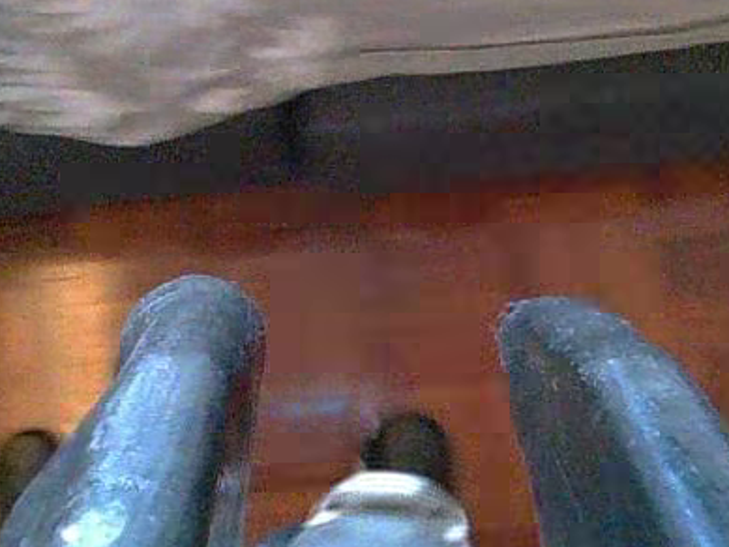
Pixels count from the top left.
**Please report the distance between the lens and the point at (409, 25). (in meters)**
Approx. 0.34m.

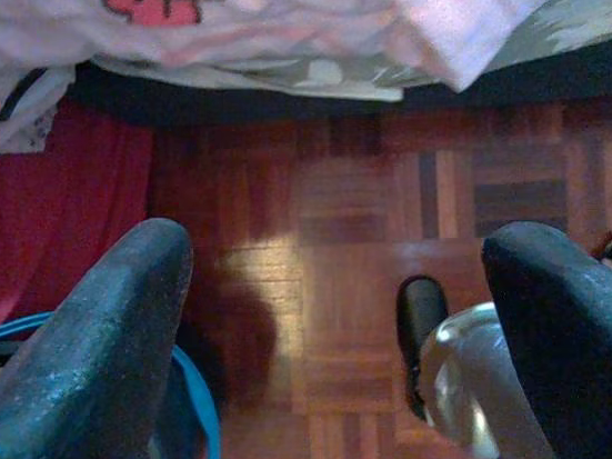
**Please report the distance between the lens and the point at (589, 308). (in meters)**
Approx. 0.07m.

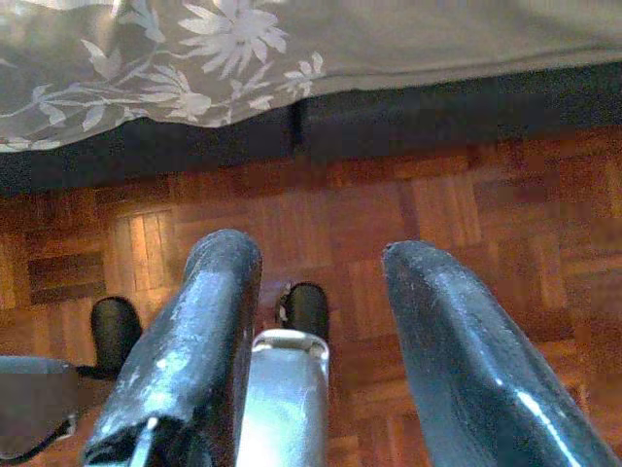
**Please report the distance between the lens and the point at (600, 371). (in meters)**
Approx. 0.68m.

